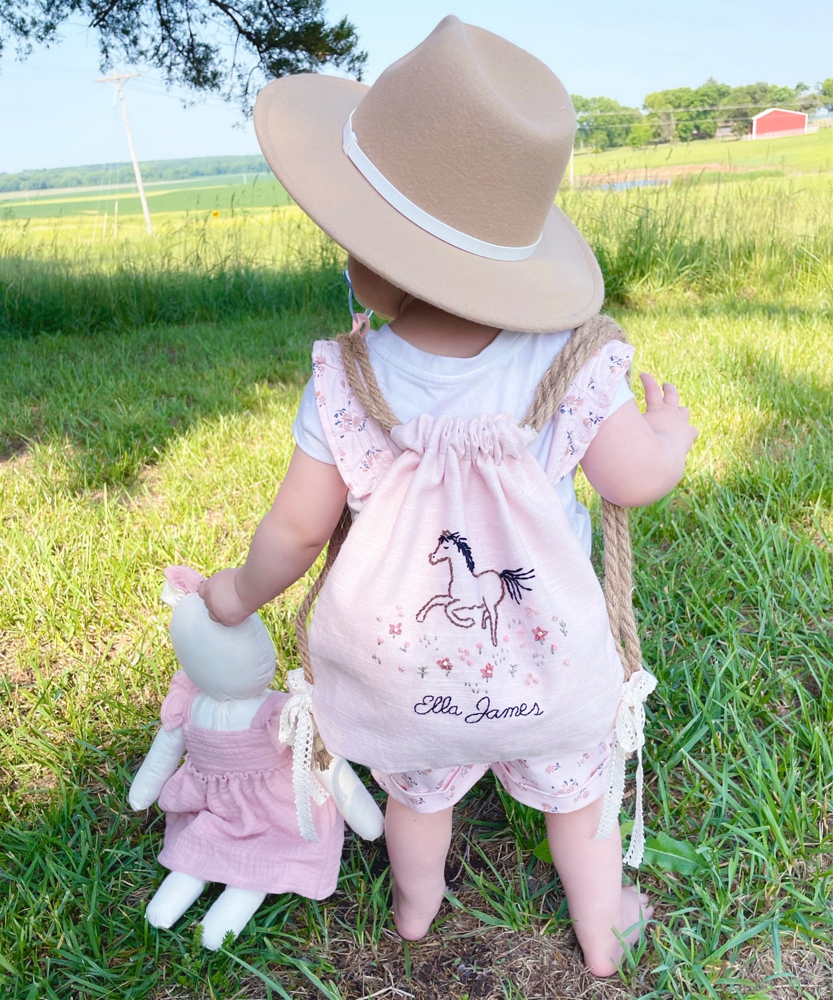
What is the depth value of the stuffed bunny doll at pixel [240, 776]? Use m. 1.265 m
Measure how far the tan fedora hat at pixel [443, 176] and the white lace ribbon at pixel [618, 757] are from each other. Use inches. 20.8 in
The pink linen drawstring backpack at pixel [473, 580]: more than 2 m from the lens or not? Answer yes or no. no
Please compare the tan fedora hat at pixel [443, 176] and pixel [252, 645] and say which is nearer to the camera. the tan fedora hat at pixel [443, 176]
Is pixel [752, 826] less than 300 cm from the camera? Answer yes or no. yes
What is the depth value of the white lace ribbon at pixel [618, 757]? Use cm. 113.9 cm
